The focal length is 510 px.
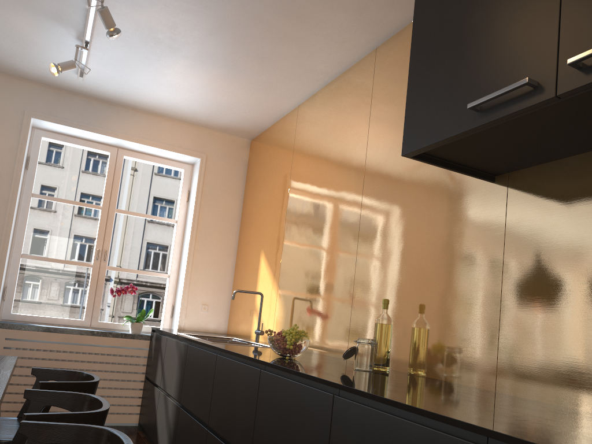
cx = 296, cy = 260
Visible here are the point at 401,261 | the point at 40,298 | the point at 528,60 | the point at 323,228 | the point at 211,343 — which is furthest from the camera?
the point at 40,298

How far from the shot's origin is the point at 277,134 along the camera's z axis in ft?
14.5

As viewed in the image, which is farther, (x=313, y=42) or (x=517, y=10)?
(x=313, y=42)

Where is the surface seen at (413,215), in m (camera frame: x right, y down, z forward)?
(0.59, -0.22, 2.57)

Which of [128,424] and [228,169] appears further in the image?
[228,169]

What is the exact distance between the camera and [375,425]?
4.77 ft

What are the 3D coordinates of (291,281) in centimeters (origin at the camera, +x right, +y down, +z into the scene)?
(-4, 16, 374)

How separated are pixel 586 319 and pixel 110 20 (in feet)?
8.88

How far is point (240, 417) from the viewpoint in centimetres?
236

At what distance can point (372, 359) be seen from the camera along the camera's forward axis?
89.7 inches

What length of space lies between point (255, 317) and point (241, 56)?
2.02 metres

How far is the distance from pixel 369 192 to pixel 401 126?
1.35 feet

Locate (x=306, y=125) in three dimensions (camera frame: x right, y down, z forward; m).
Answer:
(0.08, -1.03, 3.90)

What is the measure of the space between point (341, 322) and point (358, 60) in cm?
169

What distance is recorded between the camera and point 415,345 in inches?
94.8

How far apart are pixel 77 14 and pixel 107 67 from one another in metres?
0.67

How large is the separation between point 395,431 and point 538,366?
29.2 inches

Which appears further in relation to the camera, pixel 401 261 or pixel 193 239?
pixel 193 239

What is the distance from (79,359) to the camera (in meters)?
4.25

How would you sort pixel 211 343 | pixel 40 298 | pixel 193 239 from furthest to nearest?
pixel 40 298 → pixel 193 239 → pixel 211 343

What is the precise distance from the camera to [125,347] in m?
4.56

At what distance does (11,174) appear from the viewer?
13.5 ft

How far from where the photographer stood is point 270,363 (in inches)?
84.3
